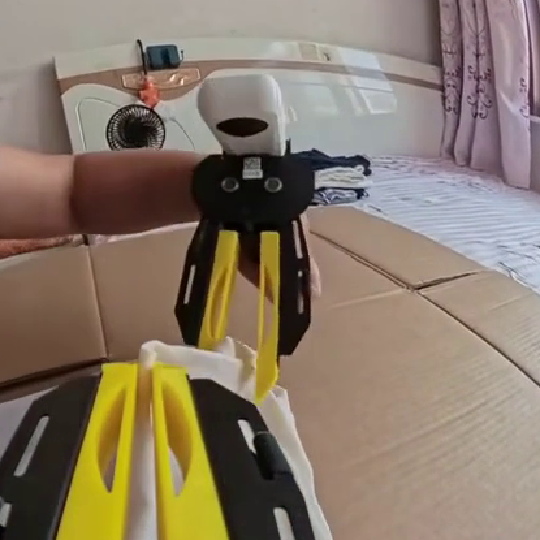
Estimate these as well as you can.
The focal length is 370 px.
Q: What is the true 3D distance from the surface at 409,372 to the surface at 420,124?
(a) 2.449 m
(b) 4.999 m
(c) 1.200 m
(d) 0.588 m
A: a
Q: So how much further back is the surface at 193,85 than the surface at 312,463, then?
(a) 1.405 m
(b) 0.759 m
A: a
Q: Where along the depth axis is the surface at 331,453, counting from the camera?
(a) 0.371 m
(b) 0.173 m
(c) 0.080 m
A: a
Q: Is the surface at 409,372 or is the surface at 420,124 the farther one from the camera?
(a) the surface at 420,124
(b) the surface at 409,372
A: a
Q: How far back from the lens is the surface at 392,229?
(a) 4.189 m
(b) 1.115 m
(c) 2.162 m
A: b
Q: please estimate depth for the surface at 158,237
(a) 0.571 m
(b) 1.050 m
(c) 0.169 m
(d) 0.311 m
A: b
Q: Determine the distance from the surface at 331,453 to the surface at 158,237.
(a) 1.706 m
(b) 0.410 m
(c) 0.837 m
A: c
